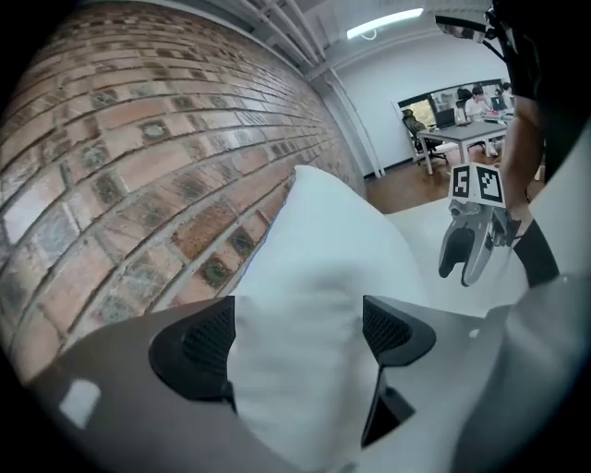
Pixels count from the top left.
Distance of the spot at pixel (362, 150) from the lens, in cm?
275.8 cm.
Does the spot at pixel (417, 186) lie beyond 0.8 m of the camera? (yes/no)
Yes.
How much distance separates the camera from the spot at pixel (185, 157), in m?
0.175 m.
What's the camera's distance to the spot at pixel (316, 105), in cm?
127.3 cm.
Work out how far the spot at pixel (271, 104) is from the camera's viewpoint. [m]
0.440 m.
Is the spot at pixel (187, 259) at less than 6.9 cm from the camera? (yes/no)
No.
